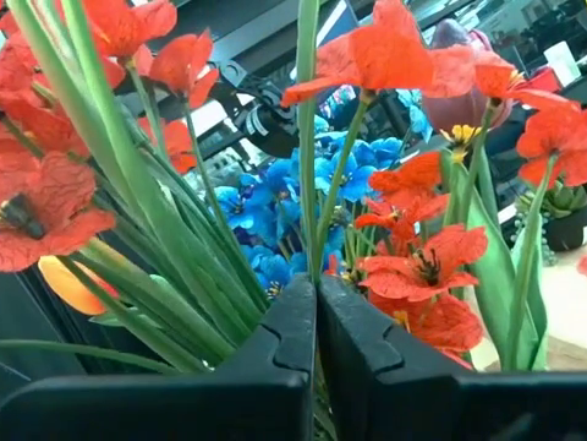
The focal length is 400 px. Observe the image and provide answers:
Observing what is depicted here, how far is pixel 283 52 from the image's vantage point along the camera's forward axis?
10.850ft

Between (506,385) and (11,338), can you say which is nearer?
(506,385)

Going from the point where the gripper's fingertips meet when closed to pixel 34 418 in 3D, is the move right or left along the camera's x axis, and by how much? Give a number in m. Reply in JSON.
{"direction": "left", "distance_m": 0.031}

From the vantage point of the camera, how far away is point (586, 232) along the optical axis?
1.787 ft

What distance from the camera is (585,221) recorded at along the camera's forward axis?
536mm

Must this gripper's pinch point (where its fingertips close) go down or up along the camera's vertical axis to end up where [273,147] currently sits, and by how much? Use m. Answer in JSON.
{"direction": "up", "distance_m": 0.122}

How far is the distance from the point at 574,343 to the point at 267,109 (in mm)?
453

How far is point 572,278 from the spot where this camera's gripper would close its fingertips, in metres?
0.53

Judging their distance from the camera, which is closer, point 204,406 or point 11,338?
point 204,406

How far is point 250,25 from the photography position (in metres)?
3.19

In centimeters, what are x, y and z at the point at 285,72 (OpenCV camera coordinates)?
(-6.9, -124.7, 334.3)

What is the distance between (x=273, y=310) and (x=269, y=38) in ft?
11.59

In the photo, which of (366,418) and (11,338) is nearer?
(366,418)

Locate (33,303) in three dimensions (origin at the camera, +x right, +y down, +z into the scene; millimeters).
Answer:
(-1446, 460, 2145)

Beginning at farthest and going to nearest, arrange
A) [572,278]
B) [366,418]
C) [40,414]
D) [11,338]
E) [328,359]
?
[11,338]
[572,278]
[328,359]
[366,418]
[40,414]

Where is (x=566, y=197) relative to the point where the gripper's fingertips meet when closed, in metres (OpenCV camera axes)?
(0.354, -0.048, 0.419)

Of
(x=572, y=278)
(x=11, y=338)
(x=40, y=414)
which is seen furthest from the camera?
(x=11, y=338)

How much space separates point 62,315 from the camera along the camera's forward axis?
2.30m

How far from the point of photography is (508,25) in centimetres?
343.6

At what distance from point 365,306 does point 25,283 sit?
258.3 cm

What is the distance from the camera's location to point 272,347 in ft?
0.21

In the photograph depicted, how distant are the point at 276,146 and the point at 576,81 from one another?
2373 millimetres

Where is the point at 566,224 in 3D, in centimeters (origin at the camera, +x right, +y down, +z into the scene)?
(36.9, 0.6, 53.9)

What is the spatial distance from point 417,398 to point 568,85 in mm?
2734

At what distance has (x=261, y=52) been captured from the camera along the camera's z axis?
3.27m

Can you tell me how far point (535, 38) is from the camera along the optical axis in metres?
3.33

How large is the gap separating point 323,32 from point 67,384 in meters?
1.38
